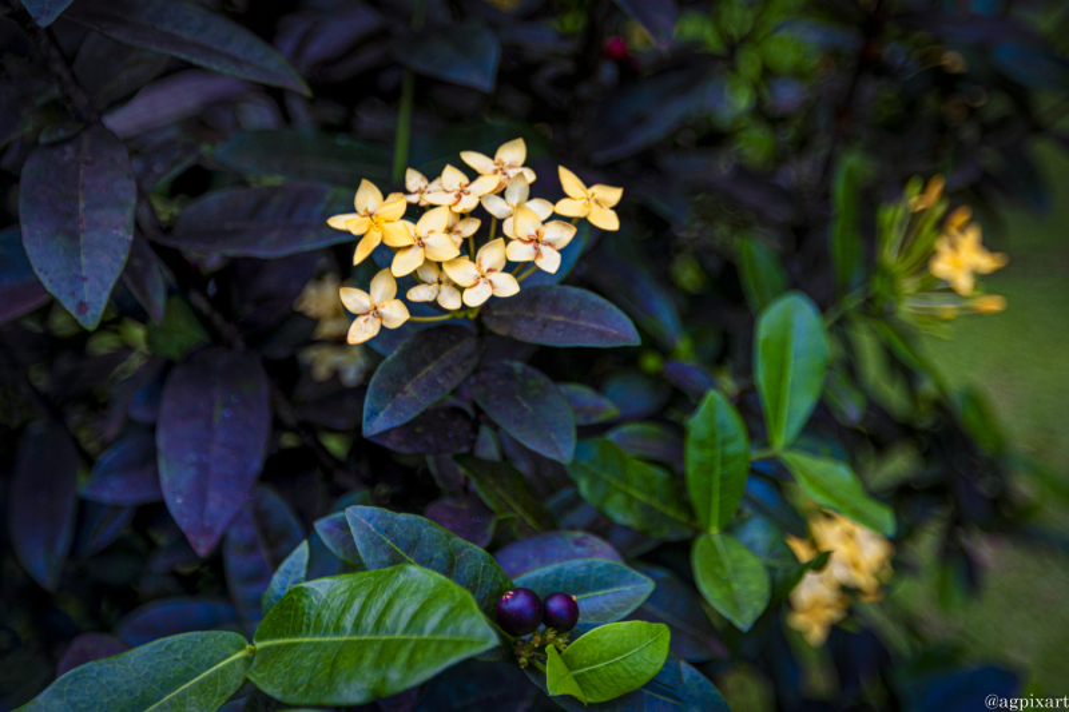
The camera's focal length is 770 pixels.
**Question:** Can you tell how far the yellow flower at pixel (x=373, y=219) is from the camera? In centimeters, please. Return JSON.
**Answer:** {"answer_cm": 20}

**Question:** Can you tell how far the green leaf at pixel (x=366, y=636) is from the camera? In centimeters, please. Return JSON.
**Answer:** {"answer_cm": 16}

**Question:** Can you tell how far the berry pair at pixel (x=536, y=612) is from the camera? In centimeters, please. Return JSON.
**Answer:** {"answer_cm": 17}

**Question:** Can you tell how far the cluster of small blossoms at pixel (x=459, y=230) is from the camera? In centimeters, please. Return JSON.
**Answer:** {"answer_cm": 21}

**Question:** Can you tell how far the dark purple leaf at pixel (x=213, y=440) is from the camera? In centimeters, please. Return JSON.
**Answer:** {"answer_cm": 24}

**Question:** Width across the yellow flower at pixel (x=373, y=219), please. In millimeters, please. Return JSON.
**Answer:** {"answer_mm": 21}

